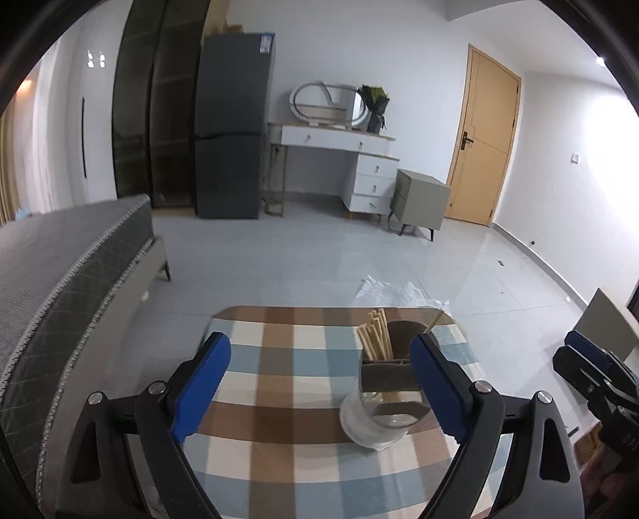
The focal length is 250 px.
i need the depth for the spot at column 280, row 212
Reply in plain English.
From the viewpoint of this photo, the spot at column 280, row 212 is 1.94 m away.
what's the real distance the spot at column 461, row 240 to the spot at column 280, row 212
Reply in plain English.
The spot at column 461, row 240 and the spot at column 280, row 212 sit about 1.67 m from each other.
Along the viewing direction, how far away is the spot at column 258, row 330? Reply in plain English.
The distance from the camera to the spot at column 258, row 330 comes out to 0.48 m.
